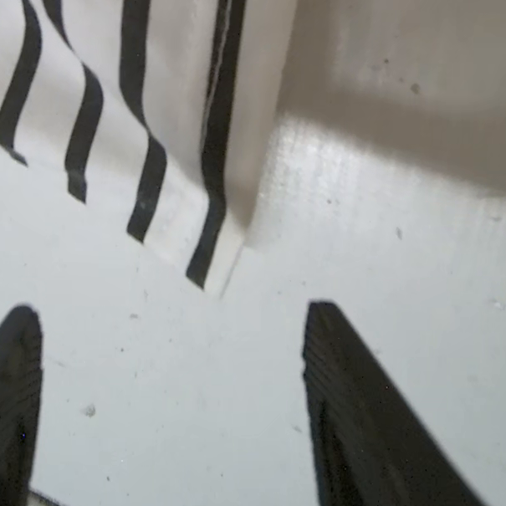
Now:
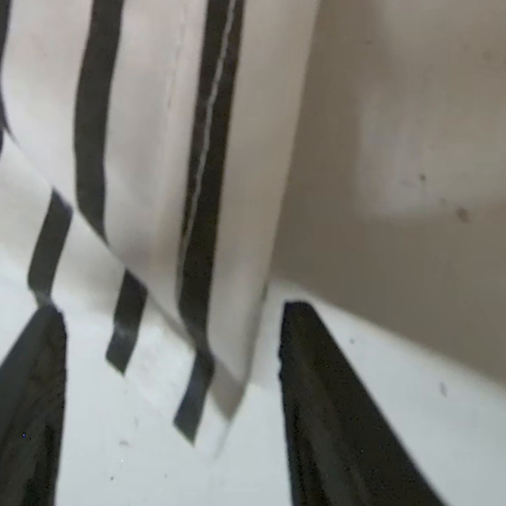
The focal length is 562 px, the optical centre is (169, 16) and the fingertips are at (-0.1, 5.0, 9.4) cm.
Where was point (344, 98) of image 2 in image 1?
out of view
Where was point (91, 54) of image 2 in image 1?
out of view
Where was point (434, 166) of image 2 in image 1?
[395, 51]
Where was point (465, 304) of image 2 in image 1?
[417, 158]
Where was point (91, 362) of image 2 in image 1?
[113, 236]
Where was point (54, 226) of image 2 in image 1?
[88, 115]
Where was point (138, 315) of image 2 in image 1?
[158, 186]
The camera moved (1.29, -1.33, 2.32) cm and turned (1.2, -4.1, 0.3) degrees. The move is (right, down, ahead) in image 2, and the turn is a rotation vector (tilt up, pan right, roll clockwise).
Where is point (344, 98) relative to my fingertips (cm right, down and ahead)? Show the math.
Same point in image 1: out of view, so can't triangulate
Depth: about 9.3 cm
Right of the camera = (x - centre x) * depth / focal length = (344 - 169) * 9.3 / 562 = 2.9 cm
Down from the camera = (y - centre y) * depth / focal length = (98 - 16) * 9.3 / 562 = 1.4 cm
From the fingertips = (right, down, depth) - fingertips = (2.9, 1.4, 9.3) - (-0.1, 5.0, 9.4) = (3.0, -3.6, -0.1) cm
If I closed now, would that point be between the fingertips? no
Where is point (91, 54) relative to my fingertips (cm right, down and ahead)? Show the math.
Same point in image 1: out of view, so can't triangulate
Depth: about 10.5 cm
Right of the camera = (x - centre x) * depth / focal length = (91 - 169) * 10.5 / 562 = -1.5 cm
Down from the camera = (y - centre y) * depth / focal length = (54 - 16) * 10.5 / 562 = 0.7 cm
From the fingertips = (right, down, depth) - fingertips = (-1.5, 0.7, 10.5) - (-0.1, 5.0, 9.4) = (-1.4, -4.3, 1.1) cm
If I closed now, would that point be between the fingertips? no
